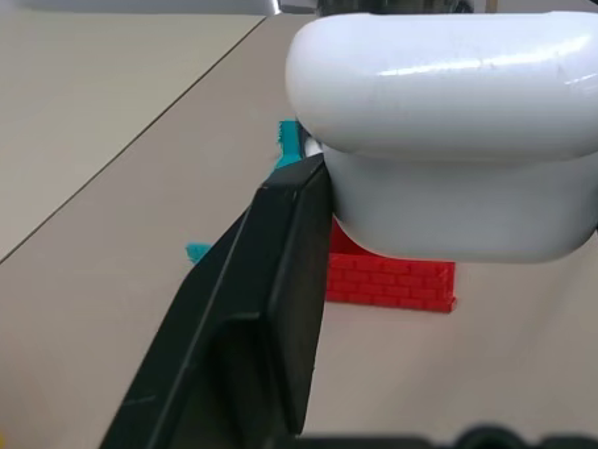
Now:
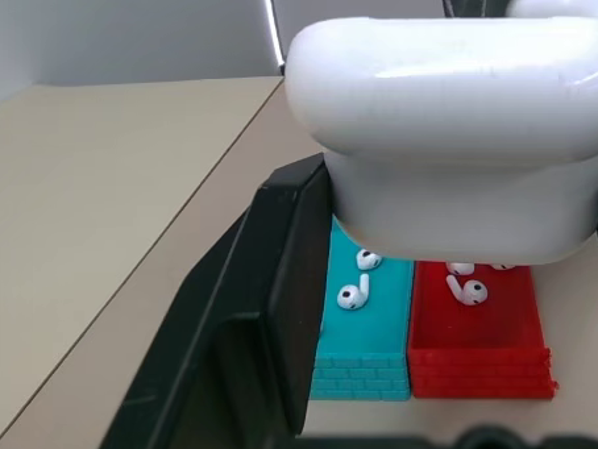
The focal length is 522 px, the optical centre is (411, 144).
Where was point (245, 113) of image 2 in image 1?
[225, 45]
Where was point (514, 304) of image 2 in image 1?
hidden
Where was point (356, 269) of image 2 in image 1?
hidden
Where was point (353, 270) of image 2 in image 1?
hidden
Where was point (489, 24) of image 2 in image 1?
on the gripper
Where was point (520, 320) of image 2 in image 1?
hidden
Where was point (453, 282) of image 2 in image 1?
hidden
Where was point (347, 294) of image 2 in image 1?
hidden
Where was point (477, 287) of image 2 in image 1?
hidden
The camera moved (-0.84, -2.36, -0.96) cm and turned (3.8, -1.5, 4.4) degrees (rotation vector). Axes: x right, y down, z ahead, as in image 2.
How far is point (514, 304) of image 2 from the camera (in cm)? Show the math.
In image 1: hidden, so can't triangulate
Depth by eye ≈ 30.4 cm
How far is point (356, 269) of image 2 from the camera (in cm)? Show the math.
In image 1: hidden, so can't triangulate
Depth by eye ≈ 34.9 cm
